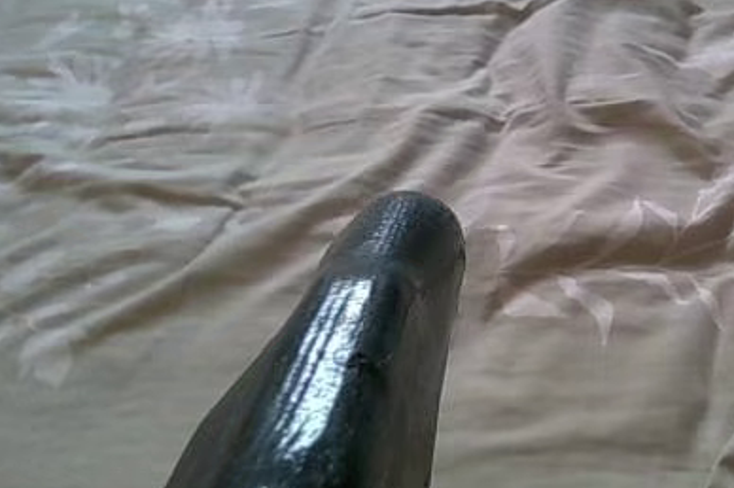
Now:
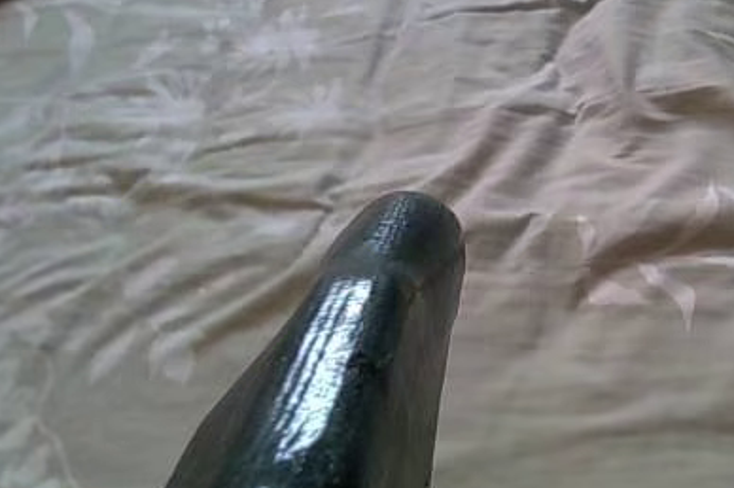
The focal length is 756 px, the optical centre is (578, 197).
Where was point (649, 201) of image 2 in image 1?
[573, 212]
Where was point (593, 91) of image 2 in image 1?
[523, 99]
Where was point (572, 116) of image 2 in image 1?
[500, 123]
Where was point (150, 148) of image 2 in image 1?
[46, 133]
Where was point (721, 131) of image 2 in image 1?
[650, 146]
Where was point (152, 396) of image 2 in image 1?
[19, 398]
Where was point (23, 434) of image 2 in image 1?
out of view
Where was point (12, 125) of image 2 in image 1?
out of view
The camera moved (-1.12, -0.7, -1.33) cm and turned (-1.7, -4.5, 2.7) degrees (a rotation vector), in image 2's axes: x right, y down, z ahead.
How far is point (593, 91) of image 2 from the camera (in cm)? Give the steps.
In image 1: (523, 99)
Lens distortion: small
With the camera's turn undone = (523, 99) rotated by (1.7, 4.5, -2.7) degrees = (577, 78)
Shift in x = 577 − 593 = -16 px
Pixels from centre = 577 − 578 = -1 px
Depth = (focal length × move right − pixels from centre × move ahead) ÷ shift = (756 × (-1.12) − (-1) × (-1.33)) ÷ (-16) = (-846.72 − 1.33) ÷ (-16) = -848.05 ÷ (-16) = 53.0 cm
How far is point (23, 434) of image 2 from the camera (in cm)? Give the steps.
In image 1: out of view, so can't triangulate
Depth ≈ 41.2 cm
